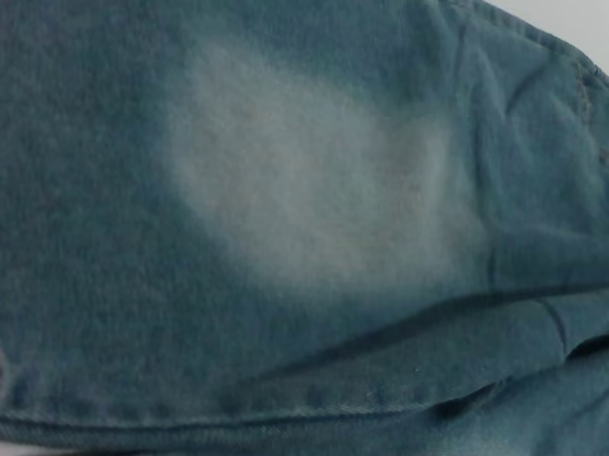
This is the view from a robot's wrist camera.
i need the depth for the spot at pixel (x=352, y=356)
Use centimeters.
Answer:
29.8
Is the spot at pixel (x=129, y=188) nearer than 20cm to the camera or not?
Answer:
Nope
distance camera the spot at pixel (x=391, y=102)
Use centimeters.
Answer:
37.0
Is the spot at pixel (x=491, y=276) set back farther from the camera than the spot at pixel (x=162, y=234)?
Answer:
Yep
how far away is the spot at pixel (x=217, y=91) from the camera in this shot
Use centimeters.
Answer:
29.8
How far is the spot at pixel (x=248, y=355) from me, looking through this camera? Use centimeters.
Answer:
27.1
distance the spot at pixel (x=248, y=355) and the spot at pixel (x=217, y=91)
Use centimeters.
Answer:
9.5
